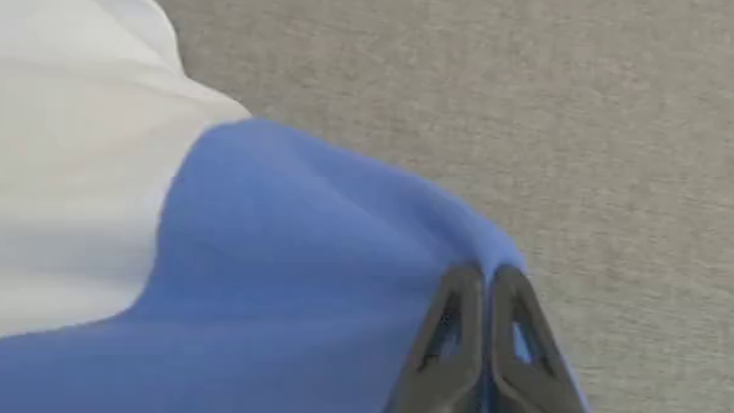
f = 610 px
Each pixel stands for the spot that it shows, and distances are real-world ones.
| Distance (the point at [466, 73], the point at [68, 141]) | 4.1 inches. |
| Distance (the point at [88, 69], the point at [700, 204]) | 6.7 inches. |
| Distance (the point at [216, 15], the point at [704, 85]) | 5.9 inches. |
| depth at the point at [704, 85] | 7.2 inches. |
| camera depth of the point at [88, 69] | 6.2 inches. |
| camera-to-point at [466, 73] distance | 7.1 inches. |
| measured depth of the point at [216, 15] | 7.1 inches. |
